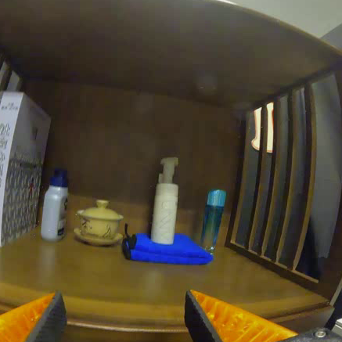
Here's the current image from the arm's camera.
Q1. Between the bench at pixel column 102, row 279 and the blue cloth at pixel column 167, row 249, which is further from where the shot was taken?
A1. blue cloth

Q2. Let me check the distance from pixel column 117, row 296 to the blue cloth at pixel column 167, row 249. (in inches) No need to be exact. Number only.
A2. 6

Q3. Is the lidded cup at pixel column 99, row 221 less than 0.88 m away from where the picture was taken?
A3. yes

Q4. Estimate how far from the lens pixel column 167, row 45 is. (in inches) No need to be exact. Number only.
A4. 13

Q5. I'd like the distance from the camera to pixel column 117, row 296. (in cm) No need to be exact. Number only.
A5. 22

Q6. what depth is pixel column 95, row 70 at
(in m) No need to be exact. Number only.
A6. 0.43

